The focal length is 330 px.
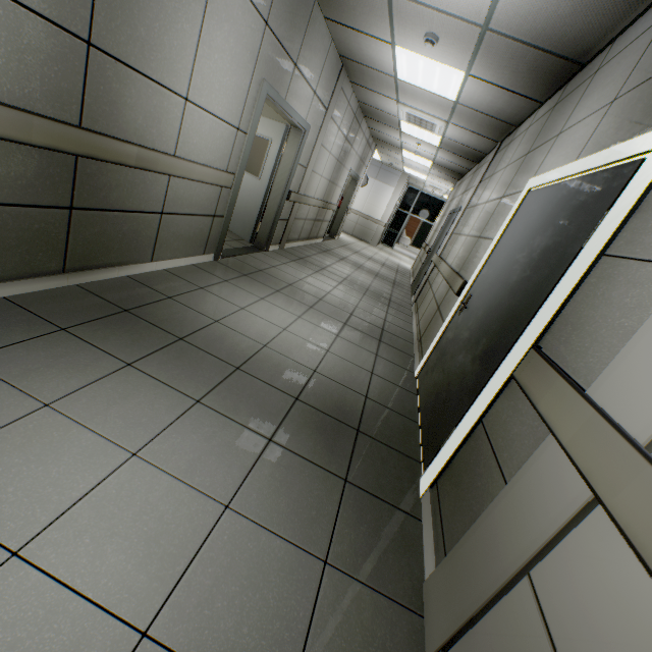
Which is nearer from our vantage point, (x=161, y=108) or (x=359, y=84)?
(x=161, y=108)

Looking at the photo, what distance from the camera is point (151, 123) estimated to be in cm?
259

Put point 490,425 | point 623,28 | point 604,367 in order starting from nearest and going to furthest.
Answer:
point 604,367
point 490,425
point 623,28

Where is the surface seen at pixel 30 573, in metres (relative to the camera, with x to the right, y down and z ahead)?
(-0.94, 0.79, 1.04)

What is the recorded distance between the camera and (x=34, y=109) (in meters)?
1.84

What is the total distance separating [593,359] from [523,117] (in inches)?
188

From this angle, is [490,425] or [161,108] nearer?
[490,425]

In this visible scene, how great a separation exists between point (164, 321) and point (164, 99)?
1.77 metres

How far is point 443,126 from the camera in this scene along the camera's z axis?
6.10m

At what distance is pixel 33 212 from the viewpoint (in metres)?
2.08

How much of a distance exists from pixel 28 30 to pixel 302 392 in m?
2.57

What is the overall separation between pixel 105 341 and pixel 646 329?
2.68 meters

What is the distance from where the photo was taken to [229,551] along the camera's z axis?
132 centimetres

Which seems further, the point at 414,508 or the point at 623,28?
the point at 623,28

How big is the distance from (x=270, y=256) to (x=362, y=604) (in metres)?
5.25

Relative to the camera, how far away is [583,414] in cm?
106

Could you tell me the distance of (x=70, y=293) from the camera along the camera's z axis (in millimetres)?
2451

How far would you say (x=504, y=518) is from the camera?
3.96 feet

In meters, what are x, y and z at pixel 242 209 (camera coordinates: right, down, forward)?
(-1.53, -2.15, 6.00)

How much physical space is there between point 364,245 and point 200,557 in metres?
13.7

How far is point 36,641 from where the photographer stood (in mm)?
920

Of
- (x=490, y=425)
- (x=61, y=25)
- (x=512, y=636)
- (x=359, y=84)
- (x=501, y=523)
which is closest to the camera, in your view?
(x=512, y=636)

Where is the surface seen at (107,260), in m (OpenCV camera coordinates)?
(-1.88, -0.56, 2.80)
